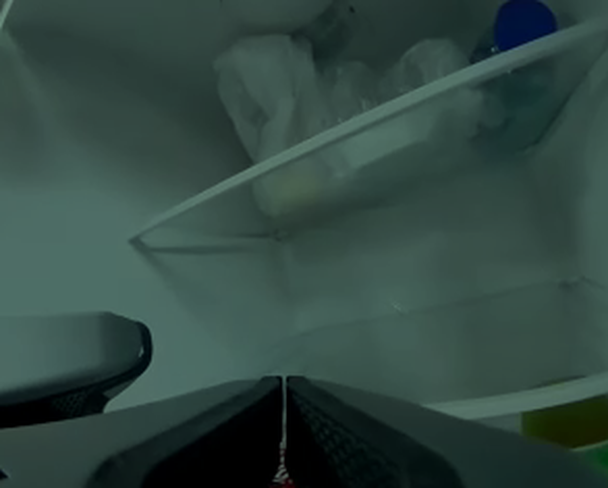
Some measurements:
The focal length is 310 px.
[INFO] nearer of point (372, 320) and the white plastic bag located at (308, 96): The white plastic bag located at (308, 96).
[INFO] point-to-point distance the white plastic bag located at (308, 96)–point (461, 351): 38.0 centimeters.
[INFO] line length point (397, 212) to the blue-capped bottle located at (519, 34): 29.8 centimeters.
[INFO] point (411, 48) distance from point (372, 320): 36.5 centimeters.
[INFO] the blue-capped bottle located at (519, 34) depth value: 16.1 centimeters.
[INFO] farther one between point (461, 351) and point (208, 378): Point (461, 351).
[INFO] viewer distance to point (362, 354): 47.0 centimeters.
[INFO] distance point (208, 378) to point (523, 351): 39.4 centimeters.
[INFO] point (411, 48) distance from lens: 22.2 centimeters.
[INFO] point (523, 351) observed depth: 35.8 centimeters.
